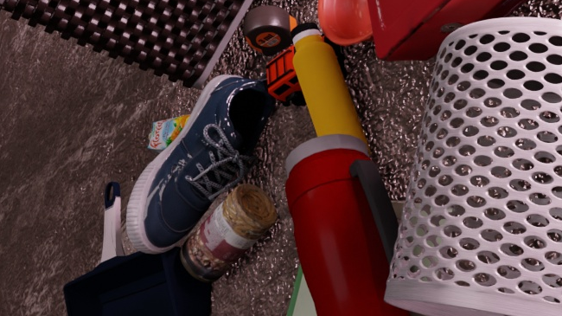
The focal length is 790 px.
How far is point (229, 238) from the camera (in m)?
0.817
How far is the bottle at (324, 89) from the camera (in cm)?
77.0
